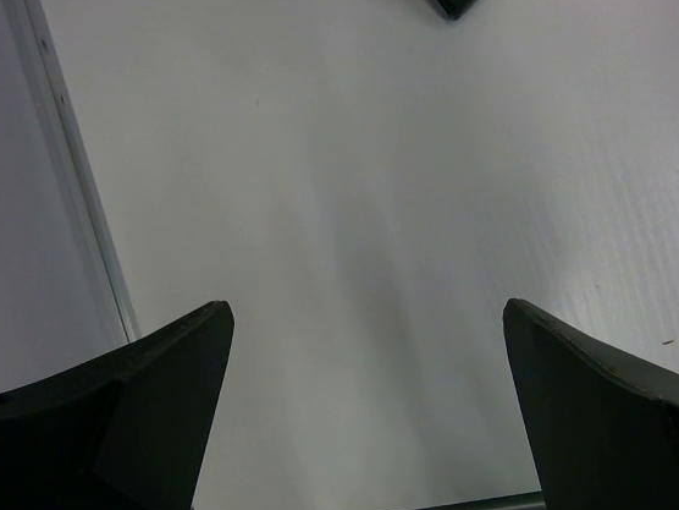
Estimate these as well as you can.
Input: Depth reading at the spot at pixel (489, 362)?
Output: 25.7cm
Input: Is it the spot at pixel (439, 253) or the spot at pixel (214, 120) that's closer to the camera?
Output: The spot at pixel (439, 253)
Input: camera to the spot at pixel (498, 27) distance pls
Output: 24.1cm
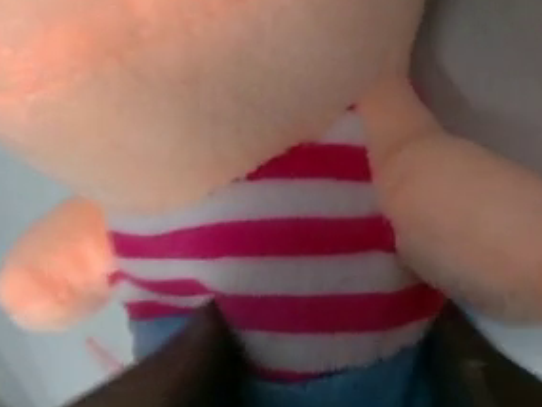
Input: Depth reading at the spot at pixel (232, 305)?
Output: 12.1cm
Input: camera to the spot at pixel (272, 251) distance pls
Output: 11.7cm
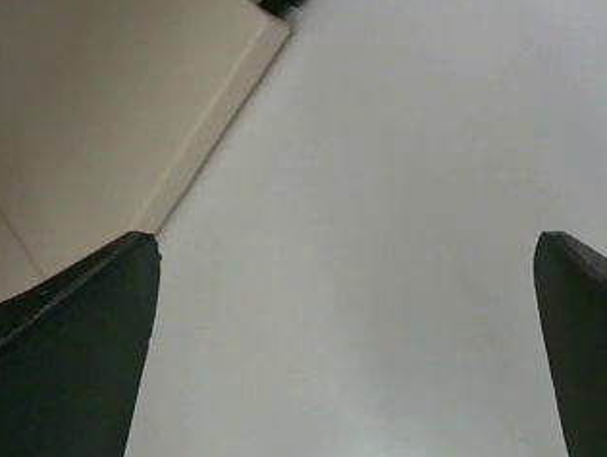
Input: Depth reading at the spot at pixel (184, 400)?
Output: 47.1cm
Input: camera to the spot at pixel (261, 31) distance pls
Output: 41.9cm
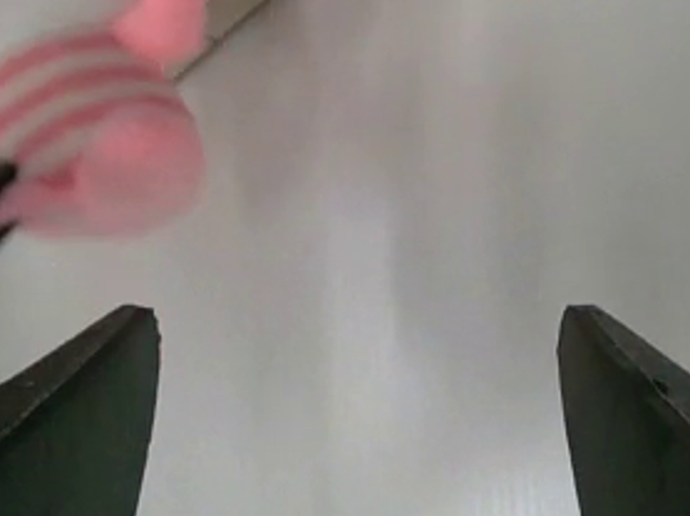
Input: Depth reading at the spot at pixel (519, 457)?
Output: 37.9cm
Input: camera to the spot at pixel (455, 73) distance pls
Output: 40.1cm
